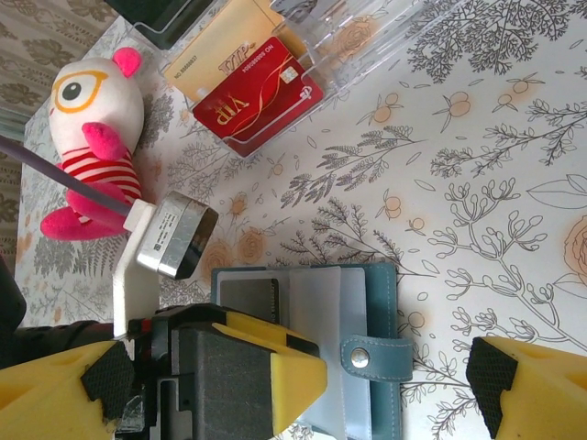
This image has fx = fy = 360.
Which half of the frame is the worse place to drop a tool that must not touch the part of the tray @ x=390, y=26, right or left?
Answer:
right
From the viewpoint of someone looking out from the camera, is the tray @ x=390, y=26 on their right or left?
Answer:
right
